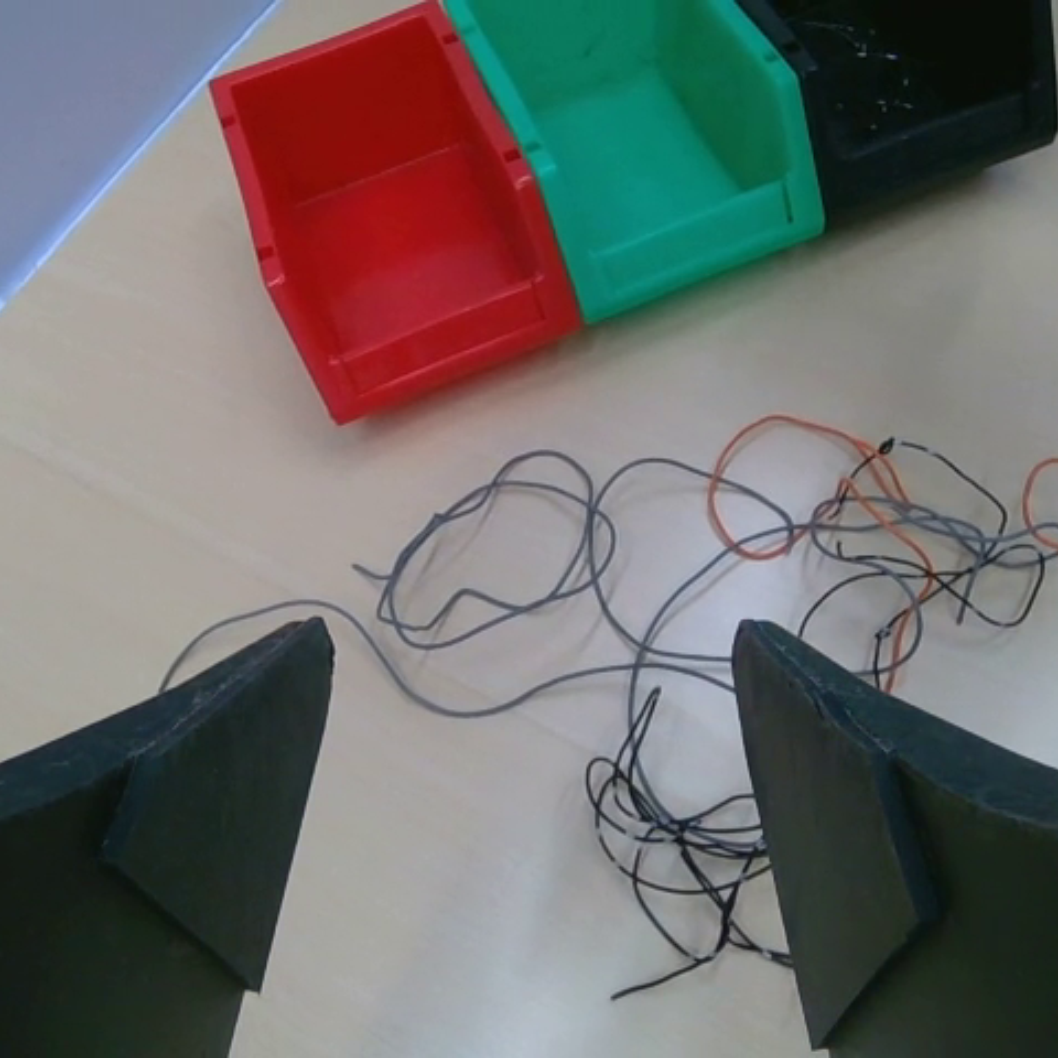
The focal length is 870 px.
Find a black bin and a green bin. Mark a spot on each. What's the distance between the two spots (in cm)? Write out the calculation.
Black bin: pixel (926, 93), depth ≈ 45.0 cm
Green bin: pixel (653, 111), depth ≈ 47.1 cm
Gap in the image plane ≈ 14.2 cm
Depth gap = 47.1 - 45.0 = 2.1 cm
Total distance = sqrt(gap in the image plane^2 + depth gap^2) = sqrt(14.2^2 + 2.1^2) = 14.4 cm
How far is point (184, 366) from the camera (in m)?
0.440
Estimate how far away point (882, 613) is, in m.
0.342
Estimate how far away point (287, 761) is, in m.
0.128
